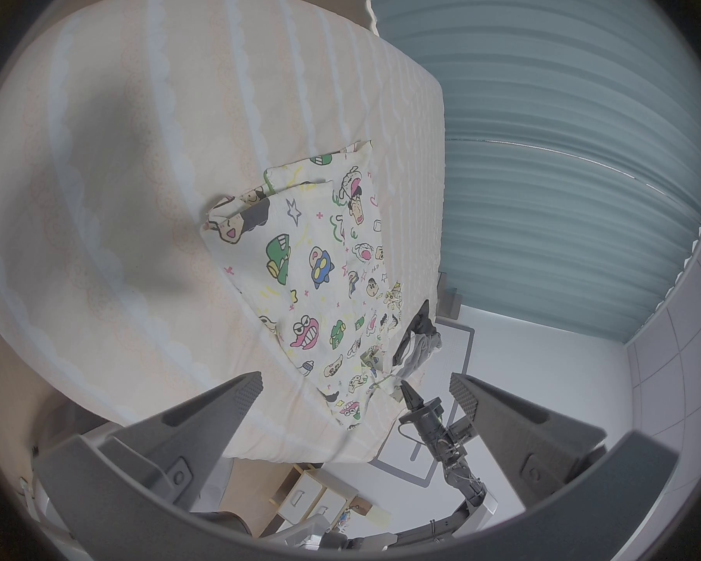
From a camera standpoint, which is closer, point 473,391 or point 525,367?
point 473,391

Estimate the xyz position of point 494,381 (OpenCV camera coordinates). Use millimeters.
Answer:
(1279, 909, 1425)

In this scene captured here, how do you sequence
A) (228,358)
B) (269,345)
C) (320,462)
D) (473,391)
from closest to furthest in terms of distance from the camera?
(473,391) → (228,358) → (269,345) → (320,462)

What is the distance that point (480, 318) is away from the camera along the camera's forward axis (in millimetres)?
1867

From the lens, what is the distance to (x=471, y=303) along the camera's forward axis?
6.626 ft

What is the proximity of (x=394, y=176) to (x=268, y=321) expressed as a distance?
41.8 centimetres

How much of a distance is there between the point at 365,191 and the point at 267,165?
19.1 centimetres

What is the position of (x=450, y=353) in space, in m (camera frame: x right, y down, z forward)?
(0.923, 0.675, 1.677)

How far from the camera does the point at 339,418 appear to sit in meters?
0.397

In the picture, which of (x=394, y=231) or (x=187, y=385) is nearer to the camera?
(x=187, y=385)

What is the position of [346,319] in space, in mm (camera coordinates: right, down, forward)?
(-7, 66, 335)

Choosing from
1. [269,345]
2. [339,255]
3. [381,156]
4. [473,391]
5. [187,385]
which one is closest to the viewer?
[473,391]

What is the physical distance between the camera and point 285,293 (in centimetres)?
19.4

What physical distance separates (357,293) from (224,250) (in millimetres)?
277

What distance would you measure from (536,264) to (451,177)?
3.336ft

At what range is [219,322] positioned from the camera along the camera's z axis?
162mm

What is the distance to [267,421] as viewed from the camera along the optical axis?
23.8 centimetres

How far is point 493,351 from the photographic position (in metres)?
1.599

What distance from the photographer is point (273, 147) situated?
0.562ft

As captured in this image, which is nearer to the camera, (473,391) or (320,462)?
(473,391)

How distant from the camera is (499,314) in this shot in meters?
1.829

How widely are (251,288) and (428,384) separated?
1.769m

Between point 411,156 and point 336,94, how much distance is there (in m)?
0.372
